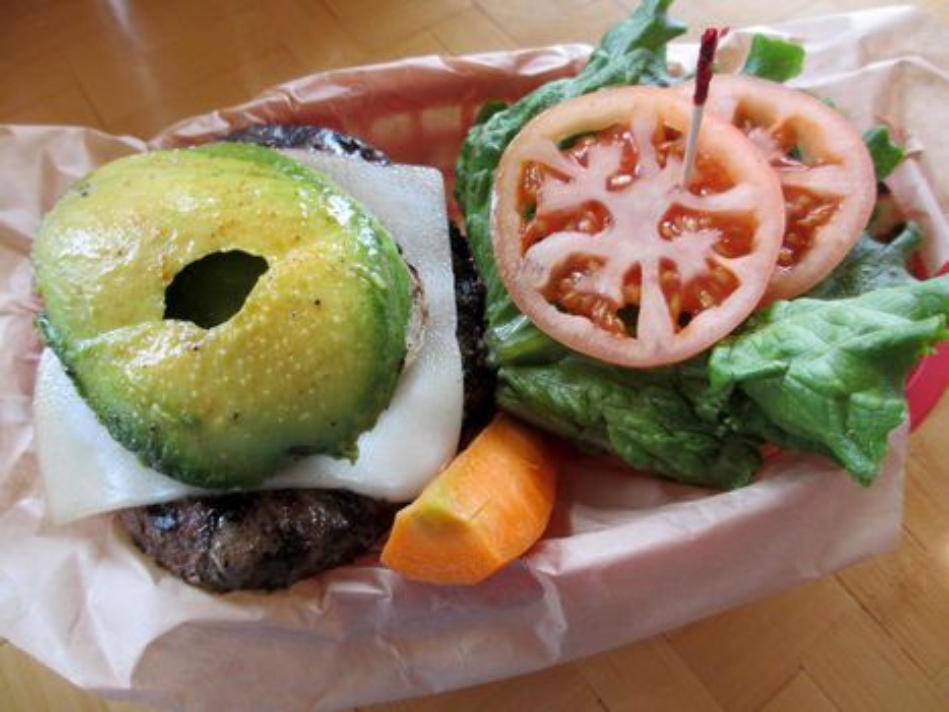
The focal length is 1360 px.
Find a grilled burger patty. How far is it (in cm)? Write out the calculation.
Position in the image: (301, 515)
Edge pixels: (232, 588), (452, 226)
Size in pixels = √((452 - 232)² + (588 - 226)²) = 424 px
Real size ≈ 10.4 cm
Distance from the camera = focal length · real size / size in pixels = 1360 · 10.4 / 424 = 33.4 cm
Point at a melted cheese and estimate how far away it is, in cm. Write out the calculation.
Position in the image: (381, 448)
Edge pixels: (51, 505), (454, 302)
Size in pixels = √((454 - 51)² + (505 - 302)²) = 451 px
Real size ≈ 11.6 cm
Distance from the camera = focal length · real size / size in pixels = 1360 · 11.6 / 451 = 35.0 cm
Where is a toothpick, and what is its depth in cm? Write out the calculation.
Position in the image: (700, 98)
Edge pixels: (683, 188), (712, 27)
Size in pixels = √((712 - 683)² + (188 - 27)²) = 164 px
Real size ≈ 3.6 cm
Distance from the camera = focal length · real size / size in pixels = 1360 · 3.6 / 164 = 29.9 cm
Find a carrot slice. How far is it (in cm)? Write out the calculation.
Position in the image: (478, 509)
Edge pixels: (407, 576), (549, 444)
Size in pixels = √((549 - 407)² + (576 - 444)²) = 194 px
Real size ≈ 4.7 cm
Distance from the camera = focal length · real size / size in pixels = 1360 · 4.7 / 194 = 32.9 cm
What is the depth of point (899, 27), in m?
0.41
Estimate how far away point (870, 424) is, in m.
0.30
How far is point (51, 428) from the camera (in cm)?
35.5
